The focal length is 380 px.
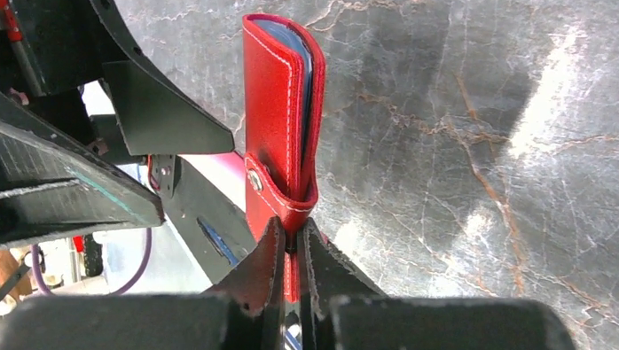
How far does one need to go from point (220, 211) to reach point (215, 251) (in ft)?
0.133

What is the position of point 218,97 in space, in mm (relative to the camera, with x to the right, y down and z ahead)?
(-79, -67, 330)

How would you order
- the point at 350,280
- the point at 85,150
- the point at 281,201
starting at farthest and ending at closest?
1. the point at 85,150
2. the point at 281,201
3. the point at 350,280

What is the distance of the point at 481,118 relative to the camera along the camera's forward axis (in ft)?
0.517

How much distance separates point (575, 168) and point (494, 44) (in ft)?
0.180

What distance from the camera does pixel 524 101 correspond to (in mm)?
145

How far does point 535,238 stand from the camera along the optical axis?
0.147 meters

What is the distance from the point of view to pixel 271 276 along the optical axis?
0.088 metres

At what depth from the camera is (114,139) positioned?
0.394m

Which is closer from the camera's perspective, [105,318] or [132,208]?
[105,318]

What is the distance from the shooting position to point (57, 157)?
146mm

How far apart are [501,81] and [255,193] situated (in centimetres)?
10.6

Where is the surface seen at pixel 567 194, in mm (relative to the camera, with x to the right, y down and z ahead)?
(91, 7, 137)

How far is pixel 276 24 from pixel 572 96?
10.5 centimetres

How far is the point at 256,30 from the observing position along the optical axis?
0.439 feet

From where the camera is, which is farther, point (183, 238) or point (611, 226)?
point (183, 238)

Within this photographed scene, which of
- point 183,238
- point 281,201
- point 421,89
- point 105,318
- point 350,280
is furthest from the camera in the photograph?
point 183,238

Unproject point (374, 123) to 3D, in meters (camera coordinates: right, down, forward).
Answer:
(0.034, -0.027, 0.201)

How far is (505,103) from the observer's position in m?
0.150

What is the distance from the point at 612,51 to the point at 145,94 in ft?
0.716

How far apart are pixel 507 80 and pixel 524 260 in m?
0.070

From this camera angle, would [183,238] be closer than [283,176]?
No

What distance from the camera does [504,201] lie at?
154mm
